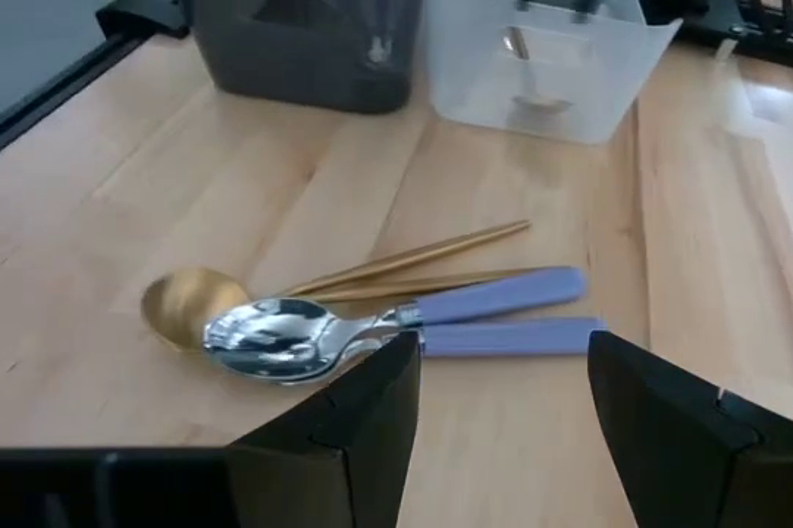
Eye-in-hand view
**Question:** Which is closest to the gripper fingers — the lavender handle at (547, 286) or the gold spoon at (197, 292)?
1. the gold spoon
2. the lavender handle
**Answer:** 2

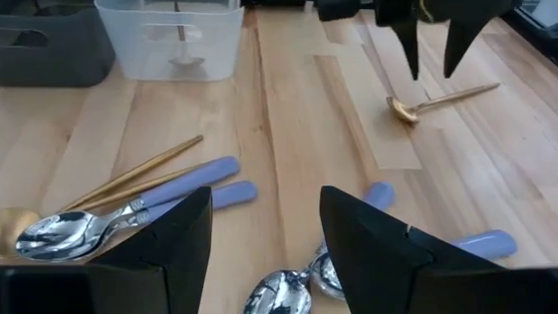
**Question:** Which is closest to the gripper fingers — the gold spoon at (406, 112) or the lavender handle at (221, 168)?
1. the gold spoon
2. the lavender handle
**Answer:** 2

